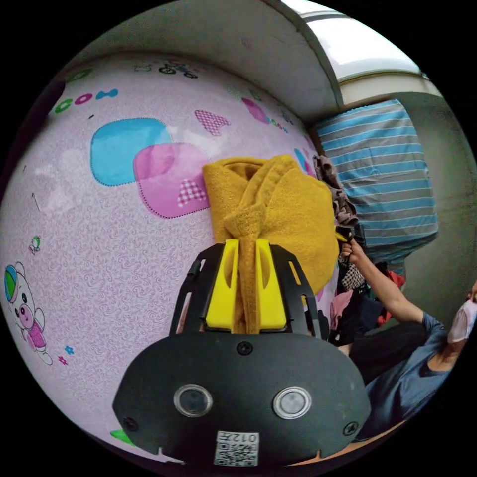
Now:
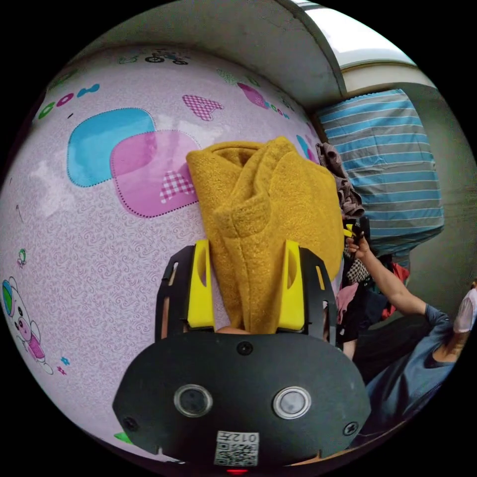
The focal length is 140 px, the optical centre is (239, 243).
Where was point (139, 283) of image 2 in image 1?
[156, 275]
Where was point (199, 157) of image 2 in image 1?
[214, 170]
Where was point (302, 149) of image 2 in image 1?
[299, 161]
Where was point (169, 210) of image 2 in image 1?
[185, 213]
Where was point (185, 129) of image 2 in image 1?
[197, 143]
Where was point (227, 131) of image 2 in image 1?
[234, 146]
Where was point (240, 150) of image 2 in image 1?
[247, 165]
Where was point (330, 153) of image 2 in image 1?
[326, 165]
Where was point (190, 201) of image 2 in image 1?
[203, 207]
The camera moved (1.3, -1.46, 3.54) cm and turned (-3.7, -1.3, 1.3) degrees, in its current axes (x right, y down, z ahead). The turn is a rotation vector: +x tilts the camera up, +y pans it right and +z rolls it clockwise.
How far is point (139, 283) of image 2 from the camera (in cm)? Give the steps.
In image 1: (156, 275)
Lens distortion: too large to triangulate
Estimated depth ~ 14.5 cm
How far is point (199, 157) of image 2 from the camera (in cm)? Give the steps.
In image 1: (214, 170)
Lens distortion: too large to triangulate
Estimated depth ~ 16.4 cm
